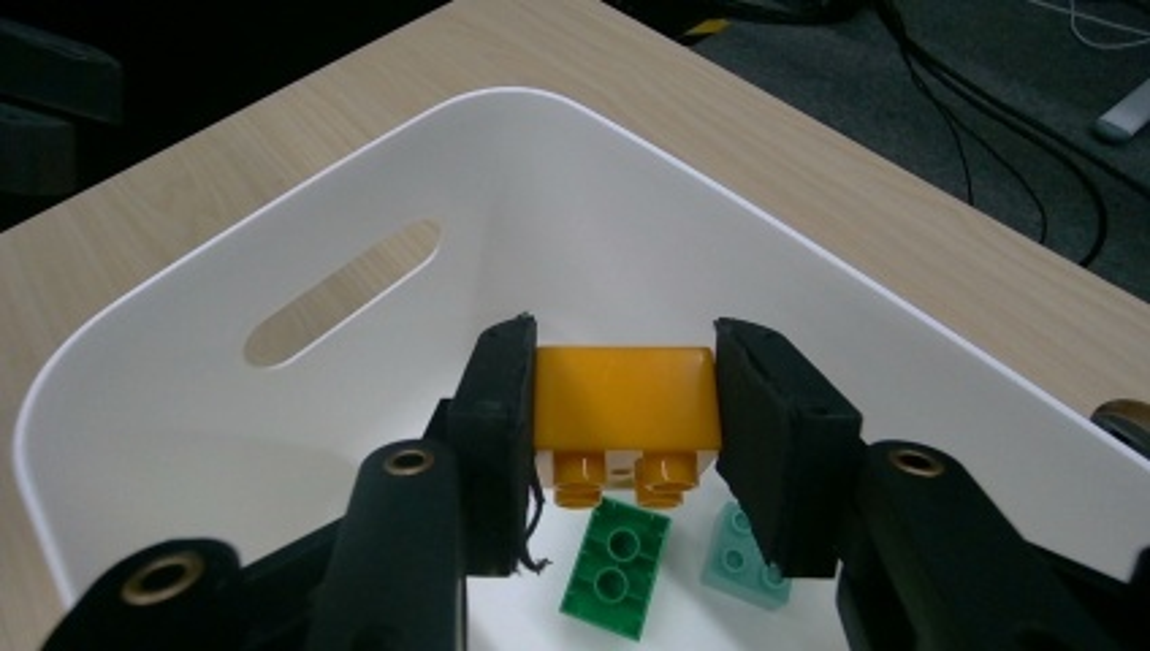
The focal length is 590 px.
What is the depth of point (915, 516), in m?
0.059
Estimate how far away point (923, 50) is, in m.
1.442
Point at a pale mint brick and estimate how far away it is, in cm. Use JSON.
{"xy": [741, 560], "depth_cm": 23.4}
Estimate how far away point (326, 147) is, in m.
0.407
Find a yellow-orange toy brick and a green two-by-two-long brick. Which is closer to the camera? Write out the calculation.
Yellow-orange toy brick: at (625, 400), depth ≈ 9.5 cm
Green two-by-two-long brick: at (617, 560), depth ≈ 23.5 cm
Compare the depths: 9.5 < 23.5
Closer: yellow-orange toy brick
